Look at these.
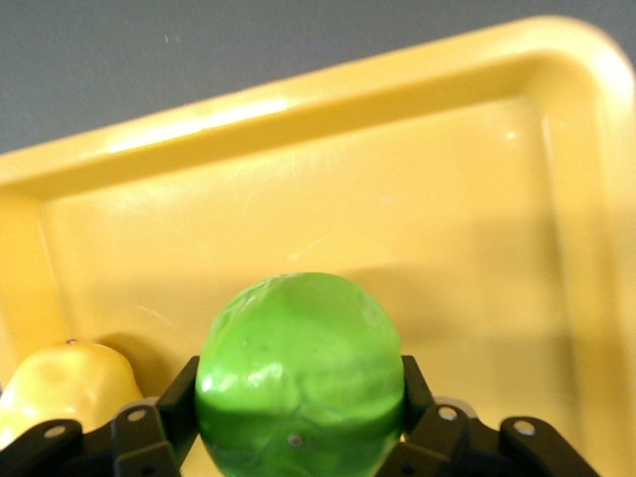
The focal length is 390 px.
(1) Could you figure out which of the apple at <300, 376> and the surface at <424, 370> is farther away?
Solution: surface at <424, 370>
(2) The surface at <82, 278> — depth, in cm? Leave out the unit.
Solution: 22.7
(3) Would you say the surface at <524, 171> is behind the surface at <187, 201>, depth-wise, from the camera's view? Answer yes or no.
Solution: No.
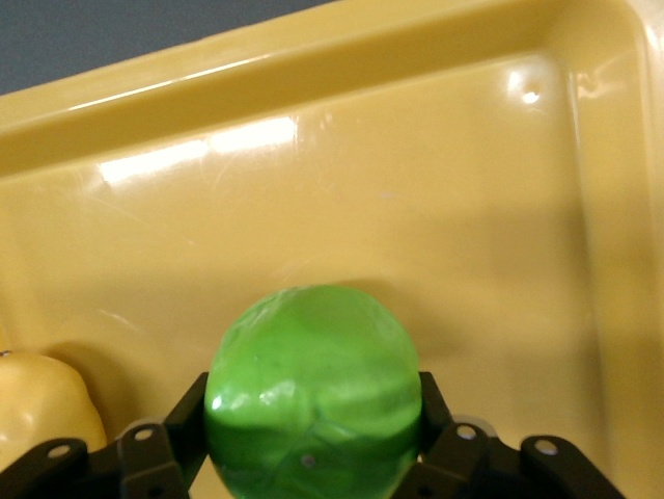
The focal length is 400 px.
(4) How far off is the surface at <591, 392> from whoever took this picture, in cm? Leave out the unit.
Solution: 17.1
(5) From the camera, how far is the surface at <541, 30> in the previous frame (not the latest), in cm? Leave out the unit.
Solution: 14.5
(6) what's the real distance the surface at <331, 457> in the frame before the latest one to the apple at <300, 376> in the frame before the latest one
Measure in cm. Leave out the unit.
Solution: 2.7
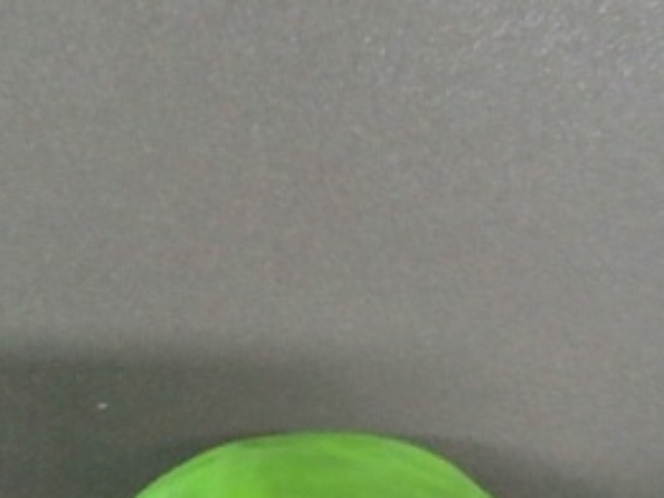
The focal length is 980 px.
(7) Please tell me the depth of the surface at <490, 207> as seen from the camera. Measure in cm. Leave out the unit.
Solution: 16.7
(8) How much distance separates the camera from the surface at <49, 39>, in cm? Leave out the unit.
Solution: 16.7
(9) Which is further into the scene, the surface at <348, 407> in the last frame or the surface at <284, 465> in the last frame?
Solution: surface at <348, 407> in the last frame
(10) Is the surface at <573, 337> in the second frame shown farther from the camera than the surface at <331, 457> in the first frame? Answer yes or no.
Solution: Yes.
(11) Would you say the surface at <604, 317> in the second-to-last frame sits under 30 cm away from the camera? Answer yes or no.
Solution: Yes.
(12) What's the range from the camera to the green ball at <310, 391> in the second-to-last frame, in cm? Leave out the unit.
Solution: 11.5
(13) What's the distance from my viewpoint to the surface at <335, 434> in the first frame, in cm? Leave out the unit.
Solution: 11.5
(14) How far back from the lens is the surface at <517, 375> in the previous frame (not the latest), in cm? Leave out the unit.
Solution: 17.4
